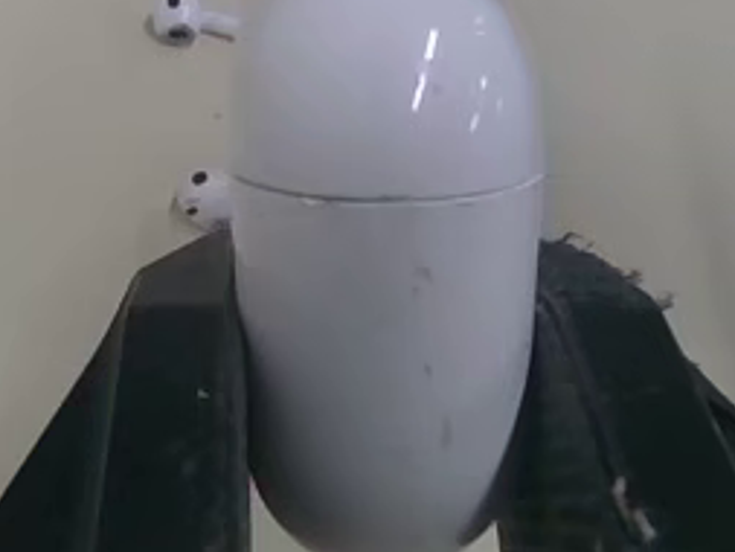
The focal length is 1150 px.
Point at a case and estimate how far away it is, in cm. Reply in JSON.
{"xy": [387, 236], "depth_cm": 7.0}
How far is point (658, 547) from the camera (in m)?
0.062
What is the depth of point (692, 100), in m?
0.375
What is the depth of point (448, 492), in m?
0.073
